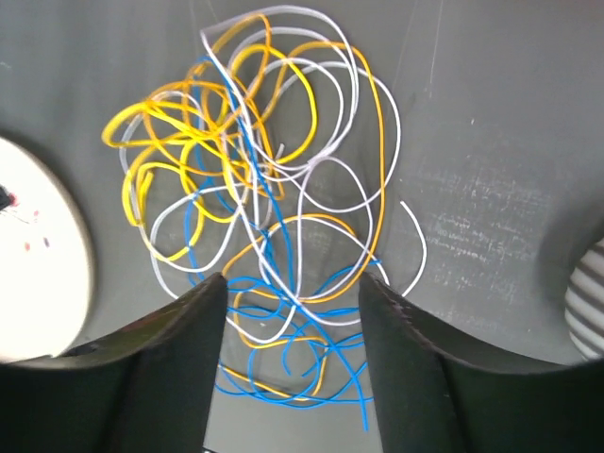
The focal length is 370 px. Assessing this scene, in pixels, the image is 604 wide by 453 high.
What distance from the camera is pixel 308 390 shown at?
28.0 cm

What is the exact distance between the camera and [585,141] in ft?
0.67

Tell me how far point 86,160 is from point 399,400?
28.9 cm

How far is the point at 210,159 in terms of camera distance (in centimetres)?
26.0

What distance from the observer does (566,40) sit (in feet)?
0.65

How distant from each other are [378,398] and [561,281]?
0.583 ft

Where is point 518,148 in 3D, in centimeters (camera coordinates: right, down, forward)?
(12.7, -4.7, 21.4)

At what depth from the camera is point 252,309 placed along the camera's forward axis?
0.28 meters

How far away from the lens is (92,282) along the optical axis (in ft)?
0.98

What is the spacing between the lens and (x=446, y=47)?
211mm

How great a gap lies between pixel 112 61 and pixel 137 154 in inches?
2.61

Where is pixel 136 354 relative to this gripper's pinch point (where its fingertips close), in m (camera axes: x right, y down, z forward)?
(-0.028, 0.004, -0.079)

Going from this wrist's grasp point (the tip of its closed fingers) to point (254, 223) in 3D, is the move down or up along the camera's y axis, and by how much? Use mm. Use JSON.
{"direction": "up", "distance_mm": 25}

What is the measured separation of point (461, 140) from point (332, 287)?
4.96 inches

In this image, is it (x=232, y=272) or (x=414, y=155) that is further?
(x=232, y=272)

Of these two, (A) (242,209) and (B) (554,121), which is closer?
(B) (554,121)

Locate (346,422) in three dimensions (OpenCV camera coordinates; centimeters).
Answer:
(3.4, 14.8, 28.1)

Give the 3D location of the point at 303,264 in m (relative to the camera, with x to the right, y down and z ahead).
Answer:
(0.001, 0.025, 0.261)

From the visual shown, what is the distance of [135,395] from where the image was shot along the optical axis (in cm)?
6.3

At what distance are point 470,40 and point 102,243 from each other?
298 millimetres

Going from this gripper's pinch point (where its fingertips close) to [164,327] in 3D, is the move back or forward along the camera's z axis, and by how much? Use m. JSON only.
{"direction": "back", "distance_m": 0.061}

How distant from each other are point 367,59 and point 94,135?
20.6 centimetres

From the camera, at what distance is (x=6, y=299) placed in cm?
32.4

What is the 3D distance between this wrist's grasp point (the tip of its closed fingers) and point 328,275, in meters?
0.11
